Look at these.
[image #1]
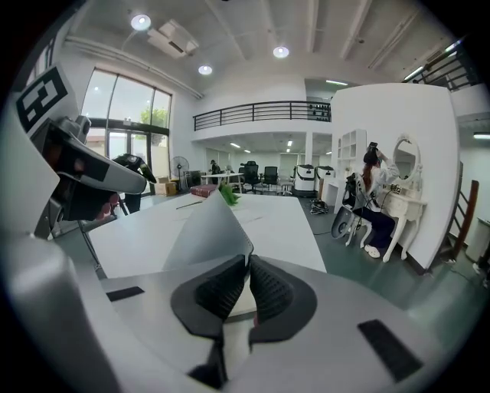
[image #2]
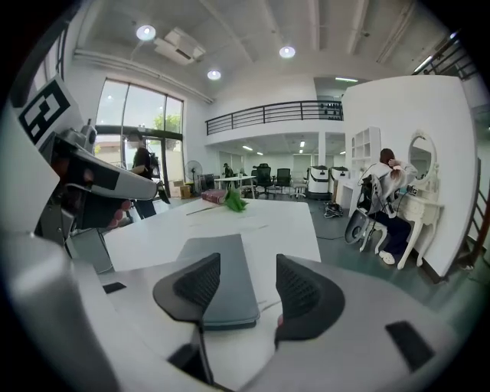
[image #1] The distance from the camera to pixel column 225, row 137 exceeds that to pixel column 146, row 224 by 4.58 m.
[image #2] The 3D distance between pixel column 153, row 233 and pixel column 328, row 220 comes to 2.53 m.
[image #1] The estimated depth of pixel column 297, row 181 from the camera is 3.65 m.
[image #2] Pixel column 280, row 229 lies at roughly 0.37 m from the camera.
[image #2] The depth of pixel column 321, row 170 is 3.20 m.
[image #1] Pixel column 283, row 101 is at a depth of 3.75 m.
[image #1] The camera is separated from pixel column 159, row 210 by 0.45 m.
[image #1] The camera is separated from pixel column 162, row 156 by 3.99 m.
